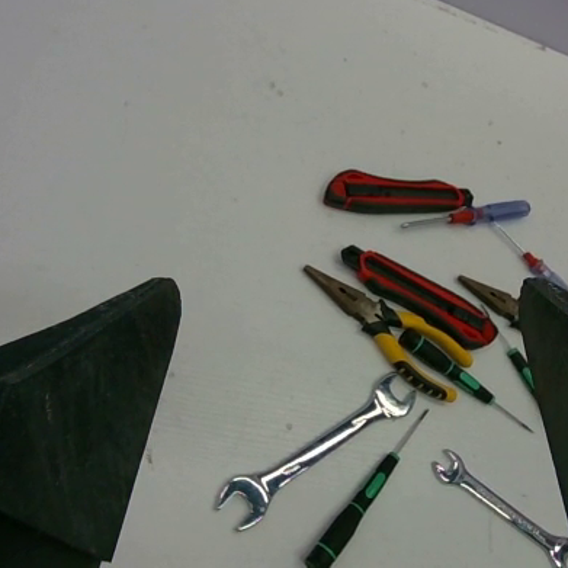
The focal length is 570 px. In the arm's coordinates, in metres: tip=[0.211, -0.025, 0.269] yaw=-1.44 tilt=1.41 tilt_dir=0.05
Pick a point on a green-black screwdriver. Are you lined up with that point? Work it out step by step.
Green-black screwdriver: pixel (342, 530)
Spot straight below the gripper: (193, 441)
Error right in the picture ≈ 0.105 m
Error up in the picture ≈ -0.054 m
Picture right, in the arm's axes = (cos(yaw), sin(yaw)) = (cos(-1.44), sin(-1.44)) = (0.130, -0.991)
Picture up, in the arm's axes = (-sin(yaw), cos(yaw)) = (0.991, 0.130)
Move = error right × picture right + error up × picture up = 0.105 × (0.130, -0.991) + (-0.054) × (0.991, 0.130) = (-0.040, -0.111) m
New position = tip + move = (0.211, -0.025) + (-0.040, -0.111) = (0.171, -0.136) m
Length of the move = √((-0.040)² + (-0.111)²) = 0.118 m
Lined up (within 0.02 m)? 0.118 ≥ 0.02, so no
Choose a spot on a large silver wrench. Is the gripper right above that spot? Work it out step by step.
Large silver wrench: pixel (257, 487)
Spot straight below the gripper: (193, 441)
Error right in the picture ≈ 0.046 m
Error up in the picture ≈ -0.027 m
Picture right, in the arm's axes = (cos(yaw), sin(yaw)) = (cos(-1.44), sin(-1.44)) = (0.130, -0.991)
Picture up, in the arm's axes = (-sin(yaw), cos(yaw)) = (0.991, 0.130)
Move = error right × picture right + error up × picture up = 0.046 × (0.130, -0.991) + (-0.027) × (0.991, 0.130) = (-0.021, -0.049) m
New position = tip + move = (0.211, -0.025) + (-0.021, -0.049) = (0.190, -0.074) m
Length of the move = √((-0.021)² + (-0.049)²) = 0.053 m
Lined up (within 0.02 m)? 0.053 ≥ 0.02, so no
